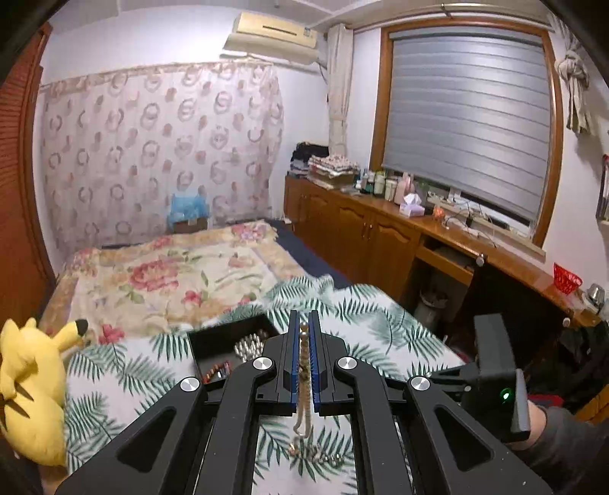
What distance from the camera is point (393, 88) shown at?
58.69 inches

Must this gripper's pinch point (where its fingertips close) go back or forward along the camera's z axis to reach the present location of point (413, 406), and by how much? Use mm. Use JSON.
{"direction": "back", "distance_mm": 77}

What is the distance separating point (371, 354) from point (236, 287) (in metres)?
0.713

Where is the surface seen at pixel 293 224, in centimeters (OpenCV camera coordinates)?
(-11.0, -35.5, 234.1)

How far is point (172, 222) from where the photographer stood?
1720mm

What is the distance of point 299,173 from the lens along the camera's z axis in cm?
214.6

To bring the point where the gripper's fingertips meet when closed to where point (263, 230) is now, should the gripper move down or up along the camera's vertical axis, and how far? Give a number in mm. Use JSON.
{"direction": "up", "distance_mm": 217}

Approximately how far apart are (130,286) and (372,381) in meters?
1.134

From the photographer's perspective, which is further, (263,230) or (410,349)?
(263,230)

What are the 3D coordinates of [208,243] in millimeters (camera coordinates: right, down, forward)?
(-559, -95, 1286)

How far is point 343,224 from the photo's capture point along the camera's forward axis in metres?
1.732

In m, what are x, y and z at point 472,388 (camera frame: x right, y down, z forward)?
(0.164, 0.127, 0.158)

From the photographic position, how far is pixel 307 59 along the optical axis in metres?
1.677

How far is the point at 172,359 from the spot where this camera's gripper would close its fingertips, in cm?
30.3

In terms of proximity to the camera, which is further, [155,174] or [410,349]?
[155,174]

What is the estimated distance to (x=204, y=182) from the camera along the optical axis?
6.122 feet

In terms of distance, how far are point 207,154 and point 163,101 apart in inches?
25.88

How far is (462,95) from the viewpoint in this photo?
105.1 cm

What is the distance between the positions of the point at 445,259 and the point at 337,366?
1.264 meters

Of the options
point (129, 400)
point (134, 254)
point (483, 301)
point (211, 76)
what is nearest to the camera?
point (129, 400)

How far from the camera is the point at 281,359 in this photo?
3.31 inches

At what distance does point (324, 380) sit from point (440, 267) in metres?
1.291

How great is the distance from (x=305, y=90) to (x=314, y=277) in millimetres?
1956

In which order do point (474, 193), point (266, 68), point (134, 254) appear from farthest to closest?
1. point (266, 68)
2. point (474, 193)
3. point (134, 254)

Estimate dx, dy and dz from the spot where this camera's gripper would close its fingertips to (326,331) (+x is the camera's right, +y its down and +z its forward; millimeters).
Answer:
(40, 97, 282)

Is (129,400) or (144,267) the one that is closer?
(129,400)

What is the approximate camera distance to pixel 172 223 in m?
1.713
